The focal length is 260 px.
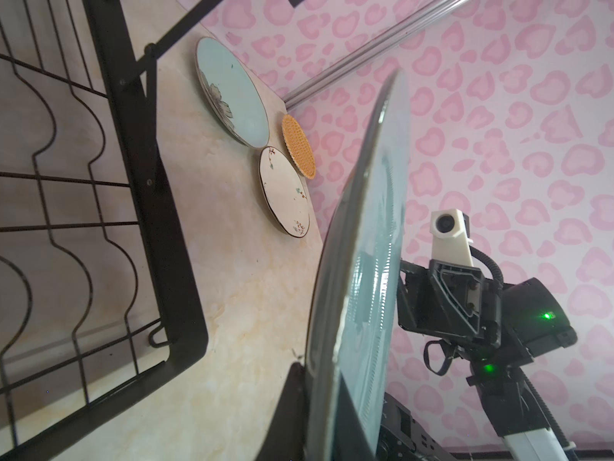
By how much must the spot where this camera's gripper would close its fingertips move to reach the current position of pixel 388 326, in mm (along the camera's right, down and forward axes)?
(53, 9, 76)

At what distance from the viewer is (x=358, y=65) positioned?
74.9 centimetres

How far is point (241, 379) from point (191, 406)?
0.077 meters

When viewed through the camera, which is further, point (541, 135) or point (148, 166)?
point (541, 135)

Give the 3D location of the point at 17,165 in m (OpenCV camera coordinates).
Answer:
(-0.223, -0.047, 0.204)

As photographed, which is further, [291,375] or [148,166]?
[148,166]

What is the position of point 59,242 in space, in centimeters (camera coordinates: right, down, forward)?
(-20.0, 0.9, 21.3)

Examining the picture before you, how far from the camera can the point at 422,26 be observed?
67.8 centimetres

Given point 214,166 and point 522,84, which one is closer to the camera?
point 214,166

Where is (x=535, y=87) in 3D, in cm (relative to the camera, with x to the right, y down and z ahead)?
(53.7, -31.3, 58.9)

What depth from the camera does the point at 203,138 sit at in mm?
415

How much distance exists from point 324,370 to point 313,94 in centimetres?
86.5

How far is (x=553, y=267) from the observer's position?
1.881 feet

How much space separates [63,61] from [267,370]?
411 mm

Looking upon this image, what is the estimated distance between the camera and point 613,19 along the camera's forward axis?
21.01 inches

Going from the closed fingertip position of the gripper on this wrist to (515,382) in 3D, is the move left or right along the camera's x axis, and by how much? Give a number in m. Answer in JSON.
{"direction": "right", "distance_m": 0.243}

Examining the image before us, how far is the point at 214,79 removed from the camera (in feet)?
1.590

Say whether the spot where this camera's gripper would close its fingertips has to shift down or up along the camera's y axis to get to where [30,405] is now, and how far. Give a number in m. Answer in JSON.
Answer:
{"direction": "down", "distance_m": 0.058}

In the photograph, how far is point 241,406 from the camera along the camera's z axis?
0.325 m

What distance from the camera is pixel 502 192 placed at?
616mm

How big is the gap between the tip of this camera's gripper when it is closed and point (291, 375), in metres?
0.013

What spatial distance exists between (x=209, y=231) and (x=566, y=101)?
2.626 feet

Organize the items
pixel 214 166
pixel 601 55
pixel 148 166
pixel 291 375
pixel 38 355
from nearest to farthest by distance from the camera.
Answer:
pixel 291 375
pixel 38 355
pixel 148 166
pixel 214 166
pixel 601 55

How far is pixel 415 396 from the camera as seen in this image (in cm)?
68.6

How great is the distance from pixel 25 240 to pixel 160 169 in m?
0.105

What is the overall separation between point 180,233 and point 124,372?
0.397 ft

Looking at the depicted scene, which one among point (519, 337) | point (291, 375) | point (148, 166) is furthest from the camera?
point (519, 337)
